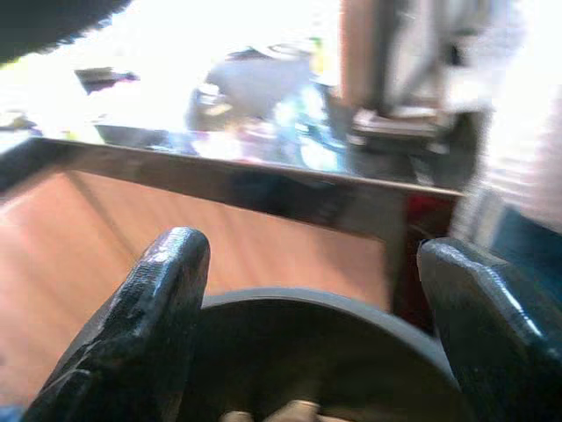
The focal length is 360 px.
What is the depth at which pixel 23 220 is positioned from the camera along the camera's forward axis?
979 millimetres

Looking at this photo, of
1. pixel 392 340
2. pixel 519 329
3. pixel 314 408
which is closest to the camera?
pixel 519 329

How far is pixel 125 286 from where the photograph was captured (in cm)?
7.0

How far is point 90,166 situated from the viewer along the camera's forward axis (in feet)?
2.995

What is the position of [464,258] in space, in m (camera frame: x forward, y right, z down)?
(0.081, 0.041, 0.011)

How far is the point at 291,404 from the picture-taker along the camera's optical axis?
0.297 m

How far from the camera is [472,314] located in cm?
7.4

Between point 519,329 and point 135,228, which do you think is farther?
point 135,228

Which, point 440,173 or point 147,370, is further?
point 440,173

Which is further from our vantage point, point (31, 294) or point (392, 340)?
point (31, 294)

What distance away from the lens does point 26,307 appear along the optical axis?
981mm

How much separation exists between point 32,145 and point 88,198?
0.197m

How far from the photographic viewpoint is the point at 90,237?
1096mm

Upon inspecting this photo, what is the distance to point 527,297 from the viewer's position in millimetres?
65

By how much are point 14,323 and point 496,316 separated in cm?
121.7

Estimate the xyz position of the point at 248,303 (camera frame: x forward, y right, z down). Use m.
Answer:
(0.246, -0.024, 0.064)

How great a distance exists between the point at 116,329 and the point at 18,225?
1.150 meters

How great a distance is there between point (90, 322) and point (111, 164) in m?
0.904

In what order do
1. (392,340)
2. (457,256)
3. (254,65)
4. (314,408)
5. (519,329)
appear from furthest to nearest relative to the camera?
(254,65)
(314,408)
(392,340)
(457,256)
(519,329)

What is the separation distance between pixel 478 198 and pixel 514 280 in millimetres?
257

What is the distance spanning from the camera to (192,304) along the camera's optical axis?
84 millimetres

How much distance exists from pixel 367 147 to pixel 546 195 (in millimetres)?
250

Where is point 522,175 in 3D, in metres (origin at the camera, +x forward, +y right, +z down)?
(0.231, 0.155, -0.022)
